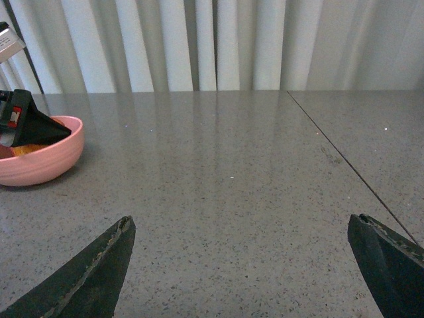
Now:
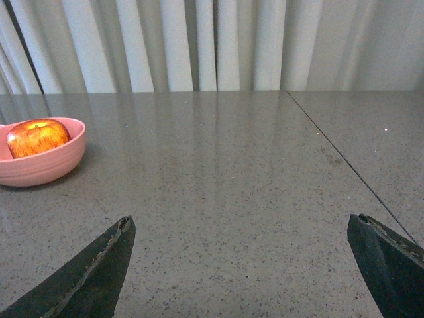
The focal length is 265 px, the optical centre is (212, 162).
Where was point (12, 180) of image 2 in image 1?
[11, 180]
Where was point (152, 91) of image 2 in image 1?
[151, 90]
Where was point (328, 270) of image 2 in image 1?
[328, 270]
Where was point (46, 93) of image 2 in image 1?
[45, 92]
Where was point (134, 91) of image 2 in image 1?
[133, 90]
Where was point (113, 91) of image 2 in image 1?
[113, 90]
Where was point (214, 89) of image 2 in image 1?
[214, 89]
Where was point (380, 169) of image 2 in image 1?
[380, 168]
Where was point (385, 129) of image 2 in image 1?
[385, 128]
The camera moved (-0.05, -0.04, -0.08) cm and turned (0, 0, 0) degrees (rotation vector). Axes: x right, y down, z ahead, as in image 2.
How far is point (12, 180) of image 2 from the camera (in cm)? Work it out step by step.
Same point in image 1: (11, 180)
Lens distortion: small
Corrected for the turn = (11, 180) rotated by (0, 0, 0) degrees = (11, 180)
Parallax in x = 11 − 12 = -1 px, too small to triangulate
Depth ≈ 29.5 cm
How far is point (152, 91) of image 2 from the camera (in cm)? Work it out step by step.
Same point in image 1: (151, 90)
Lens distortion: small
Corrected for the turn = (151, 90) rotated by (0, 0, 0) degrees = (151, 90)
Parallax in x = 151 − 152 = -1 px, too small to triangulate
Depth ≈ 71.7 cm
